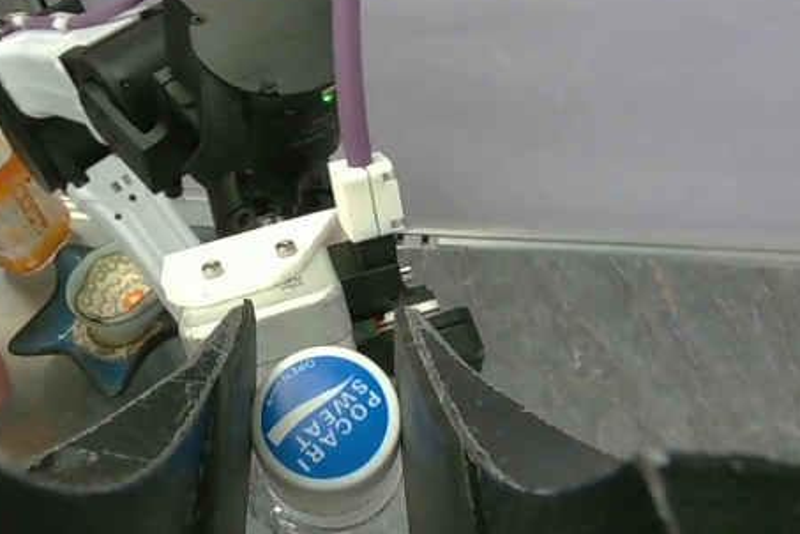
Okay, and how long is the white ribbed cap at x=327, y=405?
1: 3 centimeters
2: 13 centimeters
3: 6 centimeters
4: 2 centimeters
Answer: 1
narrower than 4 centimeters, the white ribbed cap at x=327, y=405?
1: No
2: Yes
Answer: 2
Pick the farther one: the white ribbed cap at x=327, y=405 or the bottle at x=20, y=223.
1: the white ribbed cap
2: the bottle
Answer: 2
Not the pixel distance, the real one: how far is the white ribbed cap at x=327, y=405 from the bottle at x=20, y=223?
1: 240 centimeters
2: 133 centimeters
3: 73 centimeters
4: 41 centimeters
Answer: 3
